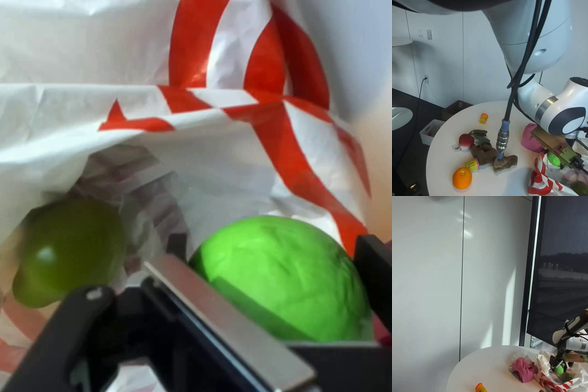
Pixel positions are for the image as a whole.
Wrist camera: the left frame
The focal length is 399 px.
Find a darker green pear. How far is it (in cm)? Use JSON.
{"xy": [72, 253], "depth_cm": 24.6}
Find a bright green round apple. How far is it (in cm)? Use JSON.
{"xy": [284, 277], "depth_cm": 12.3}
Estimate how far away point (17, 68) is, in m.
0.180
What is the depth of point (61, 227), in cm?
24.7
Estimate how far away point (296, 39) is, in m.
0.208
